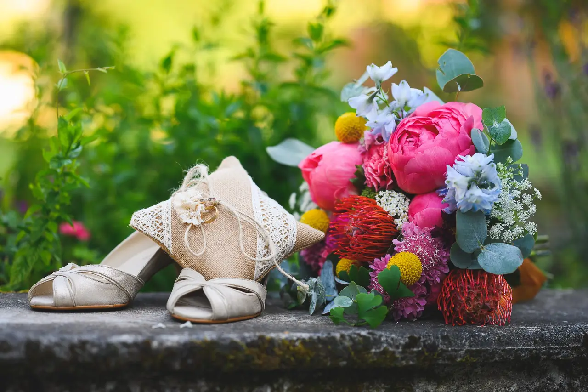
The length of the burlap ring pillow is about 207 mm.
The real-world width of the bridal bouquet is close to 282 mm.
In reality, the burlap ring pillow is 129 mm wide.
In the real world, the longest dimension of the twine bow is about 176 mm.
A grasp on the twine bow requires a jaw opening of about 67 mm.
